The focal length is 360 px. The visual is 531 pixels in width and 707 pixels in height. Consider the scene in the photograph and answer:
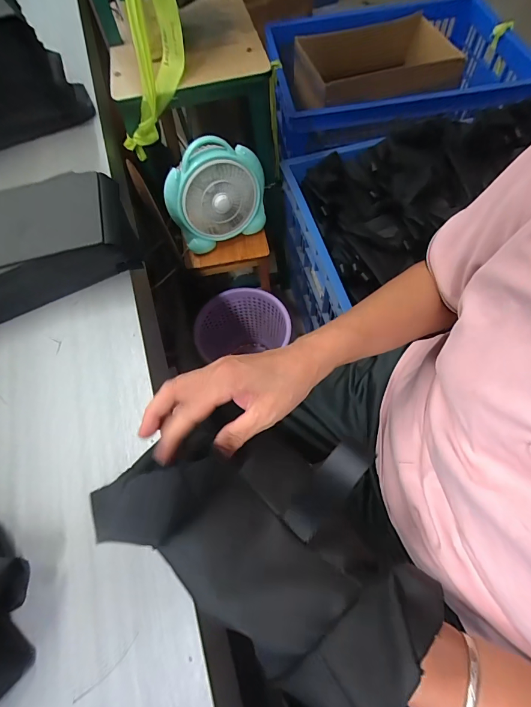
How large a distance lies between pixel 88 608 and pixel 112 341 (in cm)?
30.0

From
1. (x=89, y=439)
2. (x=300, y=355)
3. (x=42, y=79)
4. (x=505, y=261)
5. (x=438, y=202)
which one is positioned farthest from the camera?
(x=438, y=202)

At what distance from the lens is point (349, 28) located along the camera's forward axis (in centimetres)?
133.6

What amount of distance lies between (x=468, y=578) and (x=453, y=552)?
0.069 feet

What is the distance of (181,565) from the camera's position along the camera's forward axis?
0.833ft

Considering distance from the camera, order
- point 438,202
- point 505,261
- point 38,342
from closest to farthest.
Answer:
point 505,261, point 38,342, point 438,202

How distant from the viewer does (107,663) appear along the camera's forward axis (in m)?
0.328

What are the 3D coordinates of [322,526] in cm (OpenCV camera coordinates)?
(4.6, 13.8, 28.6)

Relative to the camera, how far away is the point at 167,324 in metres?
1.014

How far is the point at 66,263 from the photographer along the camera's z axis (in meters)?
0.482

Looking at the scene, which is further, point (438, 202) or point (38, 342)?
point (438, 202)

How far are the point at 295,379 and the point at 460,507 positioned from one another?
15.7 cm

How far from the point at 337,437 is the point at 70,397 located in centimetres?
37.1

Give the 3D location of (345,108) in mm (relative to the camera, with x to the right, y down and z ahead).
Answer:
(240, -733, 1074)

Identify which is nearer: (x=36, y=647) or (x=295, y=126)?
(x=36, y=647)

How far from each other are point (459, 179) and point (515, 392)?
0.831m

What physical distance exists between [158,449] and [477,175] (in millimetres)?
965

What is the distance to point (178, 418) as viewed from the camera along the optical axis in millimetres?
294

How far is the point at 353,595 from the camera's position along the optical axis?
245mm

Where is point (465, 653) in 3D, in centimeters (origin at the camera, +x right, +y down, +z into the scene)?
(14.6, 21.8, 26.1)

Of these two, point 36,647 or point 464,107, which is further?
point 464,107

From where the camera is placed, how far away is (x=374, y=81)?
43.62 inches

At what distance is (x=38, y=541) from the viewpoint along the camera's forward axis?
376 mm
